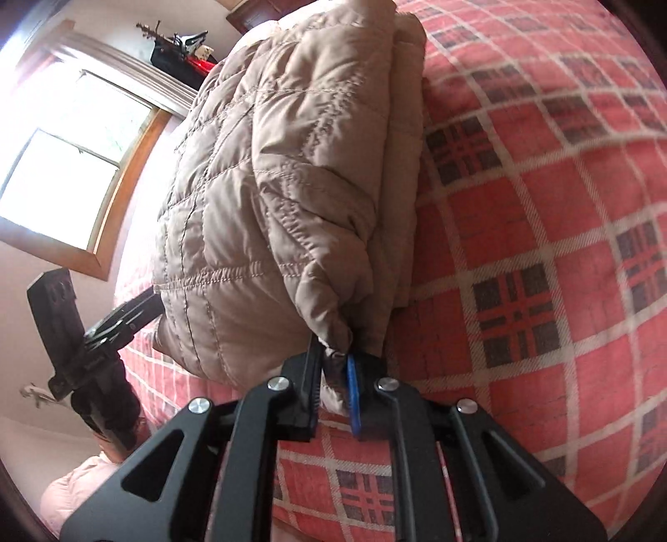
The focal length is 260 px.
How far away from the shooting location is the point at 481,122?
110 millimetres

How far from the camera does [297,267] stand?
97 millimetres

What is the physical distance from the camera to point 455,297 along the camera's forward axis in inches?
4.04

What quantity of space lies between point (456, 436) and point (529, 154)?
0.132 metres

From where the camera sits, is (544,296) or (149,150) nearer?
(544,296)

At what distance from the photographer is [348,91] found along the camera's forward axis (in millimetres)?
93

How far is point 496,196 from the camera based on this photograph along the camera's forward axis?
3.95 inches

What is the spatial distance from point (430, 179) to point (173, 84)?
215.0 centimetres

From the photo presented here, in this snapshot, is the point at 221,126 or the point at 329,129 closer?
the point at 329,129

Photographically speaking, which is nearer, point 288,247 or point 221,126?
point 288,247

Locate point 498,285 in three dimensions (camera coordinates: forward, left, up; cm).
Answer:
(9.3, -7.0, -0.7)

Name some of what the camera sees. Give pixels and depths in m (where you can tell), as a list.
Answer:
- window (70,158)
- jacket (271,187): 0.101 m
- pink sleeve (79,488)

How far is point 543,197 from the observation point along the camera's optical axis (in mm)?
87

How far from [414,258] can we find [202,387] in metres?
0.209

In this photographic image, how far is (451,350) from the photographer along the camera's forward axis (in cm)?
9.8

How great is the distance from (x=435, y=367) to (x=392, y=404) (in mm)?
41

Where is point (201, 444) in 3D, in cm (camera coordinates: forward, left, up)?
(4.9, 3.6, -4.7)

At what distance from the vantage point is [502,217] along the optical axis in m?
0.097
